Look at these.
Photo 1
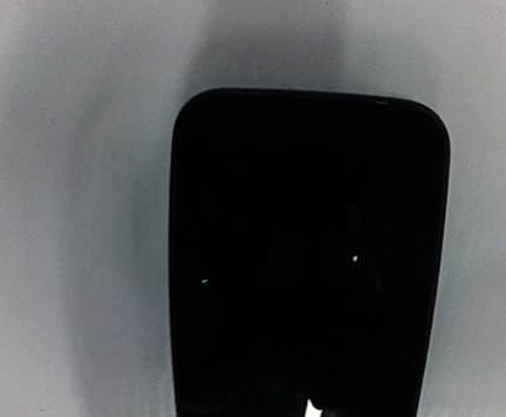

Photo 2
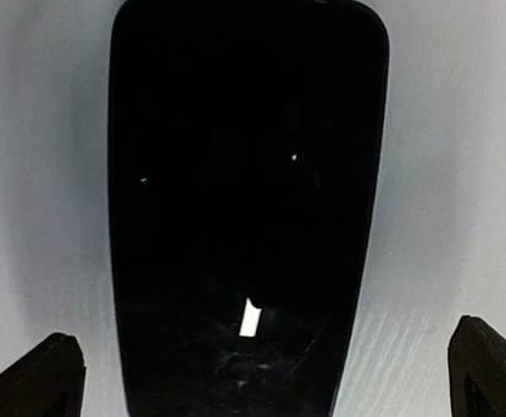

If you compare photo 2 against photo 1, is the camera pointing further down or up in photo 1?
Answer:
Up.
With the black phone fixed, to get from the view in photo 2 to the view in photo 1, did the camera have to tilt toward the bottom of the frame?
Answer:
No.
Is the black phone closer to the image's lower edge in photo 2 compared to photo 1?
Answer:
No.
